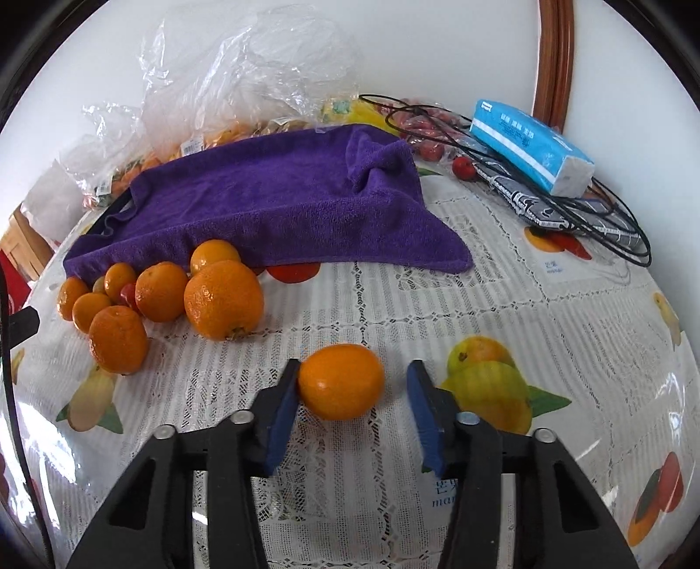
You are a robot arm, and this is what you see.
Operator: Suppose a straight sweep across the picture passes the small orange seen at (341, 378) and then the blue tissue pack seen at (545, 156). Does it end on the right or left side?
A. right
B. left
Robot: A.
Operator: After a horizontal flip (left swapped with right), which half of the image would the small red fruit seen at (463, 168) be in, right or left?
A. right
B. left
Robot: B.
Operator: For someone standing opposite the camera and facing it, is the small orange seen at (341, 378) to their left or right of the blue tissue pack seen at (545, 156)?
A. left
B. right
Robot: B.
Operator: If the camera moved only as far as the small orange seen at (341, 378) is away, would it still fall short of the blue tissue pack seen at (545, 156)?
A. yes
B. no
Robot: A.
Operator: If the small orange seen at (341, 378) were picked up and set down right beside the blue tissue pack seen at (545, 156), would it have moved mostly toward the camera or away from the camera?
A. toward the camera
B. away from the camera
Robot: B.
